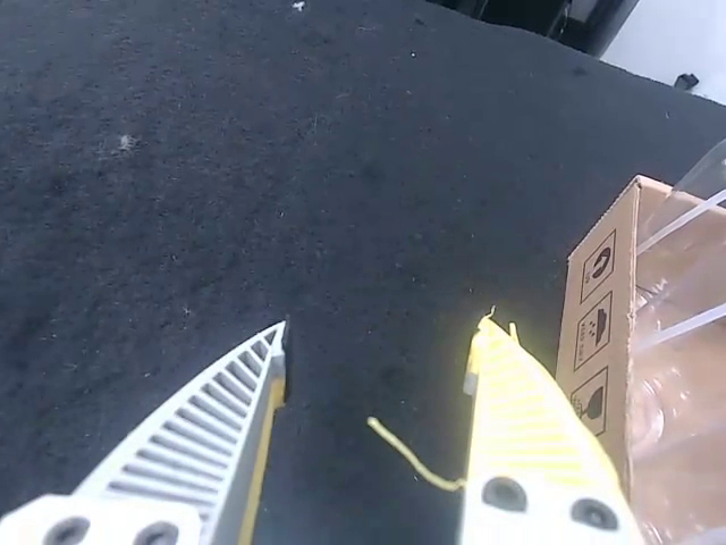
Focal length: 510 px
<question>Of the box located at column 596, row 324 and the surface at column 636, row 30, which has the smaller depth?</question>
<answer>the box located at column 596, row 324</answer>
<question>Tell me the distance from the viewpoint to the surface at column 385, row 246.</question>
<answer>about 22.2 cm</answer>
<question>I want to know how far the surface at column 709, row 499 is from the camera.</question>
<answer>about 18.5 cm</answer>
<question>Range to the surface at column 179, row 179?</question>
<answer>about 21.9 cm</answer>
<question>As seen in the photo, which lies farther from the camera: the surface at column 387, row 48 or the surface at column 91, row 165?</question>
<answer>the surface at column 387, row 48</answer>
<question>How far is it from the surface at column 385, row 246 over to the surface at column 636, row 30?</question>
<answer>about 145.1 cm</answer>
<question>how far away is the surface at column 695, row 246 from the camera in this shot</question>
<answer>about 20.0 cm</answer>
